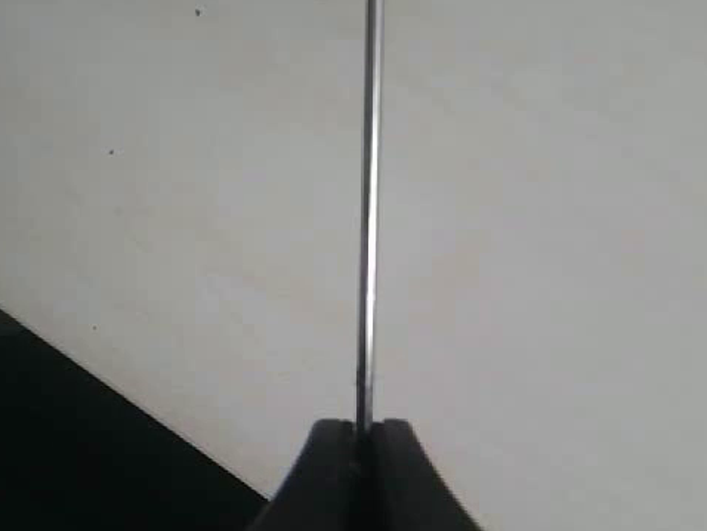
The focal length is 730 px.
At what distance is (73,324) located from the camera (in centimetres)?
32.9

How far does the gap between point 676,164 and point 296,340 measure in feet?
0.58

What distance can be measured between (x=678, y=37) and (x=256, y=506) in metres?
0.27

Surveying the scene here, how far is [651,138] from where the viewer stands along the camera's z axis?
1.017 ft

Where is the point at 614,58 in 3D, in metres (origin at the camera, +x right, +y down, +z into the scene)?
(0.113, -0.090, 0.318)

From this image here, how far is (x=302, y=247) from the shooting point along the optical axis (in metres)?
0.32

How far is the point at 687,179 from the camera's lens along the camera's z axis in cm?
30.5

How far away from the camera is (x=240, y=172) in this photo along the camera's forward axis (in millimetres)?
332

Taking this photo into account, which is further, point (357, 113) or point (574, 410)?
point (357, 113)

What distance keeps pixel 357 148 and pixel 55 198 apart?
143mm

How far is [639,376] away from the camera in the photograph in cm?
29.3

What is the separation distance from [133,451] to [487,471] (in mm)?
150

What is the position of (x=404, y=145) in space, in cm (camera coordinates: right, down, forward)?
(2.3, -5.3, 32.4)

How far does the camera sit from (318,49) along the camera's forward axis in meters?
0.34

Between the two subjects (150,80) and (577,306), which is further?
(150,80)

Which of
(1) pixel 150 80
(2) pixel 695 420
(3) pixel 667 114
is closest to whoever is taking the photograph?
(2) pixel 695 420

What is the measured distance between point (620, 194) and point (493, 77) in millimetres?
75

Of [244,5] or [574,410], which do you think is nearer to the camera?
[574,410]

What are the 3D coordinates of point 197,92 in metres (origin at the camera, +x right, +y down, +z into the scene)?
(-0.073, -0.081, 0.342)

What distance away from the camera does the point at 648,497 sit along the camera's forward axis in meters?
0.28

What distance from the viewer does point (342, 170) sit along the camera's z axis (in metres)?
0.33

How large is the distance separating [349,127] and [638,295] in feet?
0.47

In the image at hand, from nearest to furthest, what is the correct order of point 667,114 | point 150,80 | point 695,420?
point 695,420 → point 667,114 → point 150,80
